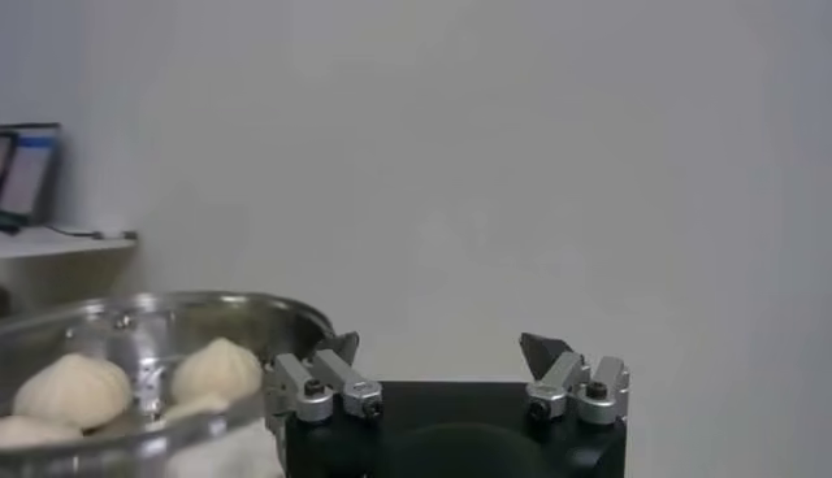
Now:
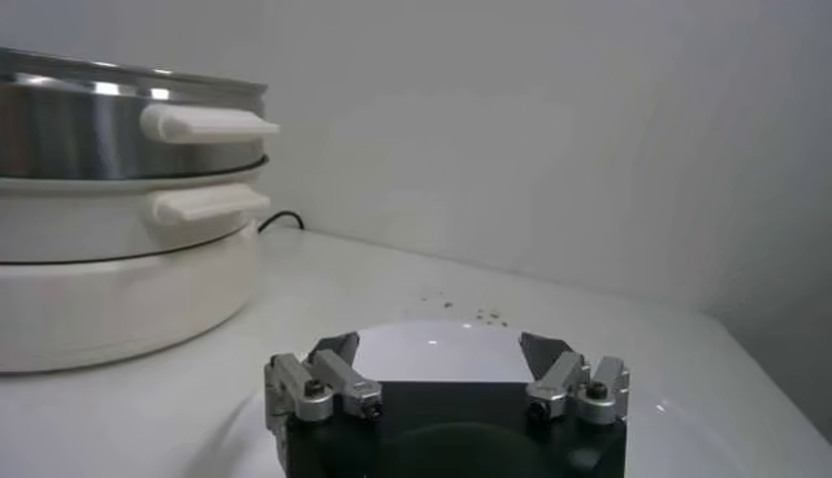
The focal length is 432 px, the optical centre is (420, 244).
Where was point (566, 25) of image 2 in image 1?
[708, 216]
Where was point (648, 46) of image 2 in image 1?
out of view
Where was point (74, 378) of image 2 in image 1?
out of view
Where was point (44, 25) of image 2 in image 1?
[176, 214]
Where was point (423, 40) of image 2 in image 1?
[521, 231]
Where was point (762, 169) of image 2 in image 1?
out of view
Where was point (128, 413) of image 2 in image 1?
out of view
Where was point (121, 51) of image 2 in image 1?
[230, 235]
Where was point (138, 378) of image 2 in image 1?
out of view
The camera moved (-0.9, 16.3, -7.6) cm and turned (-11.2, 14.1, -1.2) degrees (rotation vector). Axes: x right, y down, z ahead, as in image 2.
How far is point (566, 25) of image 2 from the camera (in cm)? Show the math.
In image 1: (708, 216)
Lens distortion: small
With the camera's turn undone = (708, 216) rotated by (11.2, -14.1, 1.2) degrees = (581, 142)
Parallax in y = 142 − 25 = 117 px
Pixels from centre = 142 − 244 = -102 px
Depth = (focal length × move down − pixels from centre × move ahead) / parallax = (432 × 16.3 − (-102) × (-7.6)) / 117 = (7041.6 − 775.2) / 117 = 6266.4 / 117 = 53.6 cm
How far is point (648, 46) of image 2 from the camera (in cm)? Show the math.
In image 1: out of view, so can't triangulate
Depth by eye ≈ 50.9 cm
